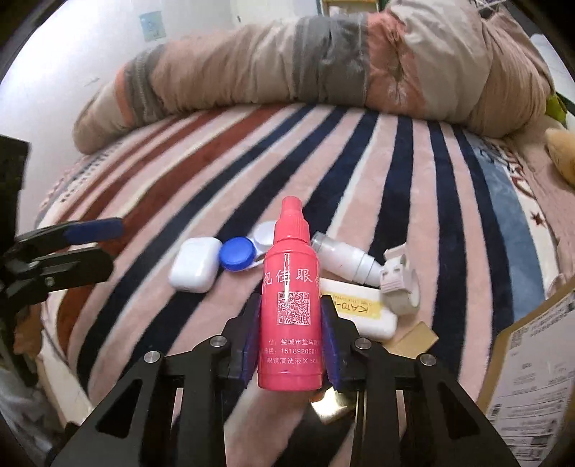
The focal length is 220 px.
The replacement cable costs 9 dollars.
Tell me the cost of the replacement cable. The replacement cable costs 9 dollars.
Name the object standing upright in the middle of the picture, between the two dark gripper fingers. It is a bottle with a narrow neck and a printed label.
Which is at less depth: the point at (x=347, y=259) or the point at (x=401, y=294)? point at (x=401, y=294)
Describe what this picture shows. A gripper reaches towards a pink bottle and a cluster of small items on a striped fabric surface, with a rolled-up cushion or blanket behind them.
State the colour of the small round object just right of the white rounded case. Bright blue.
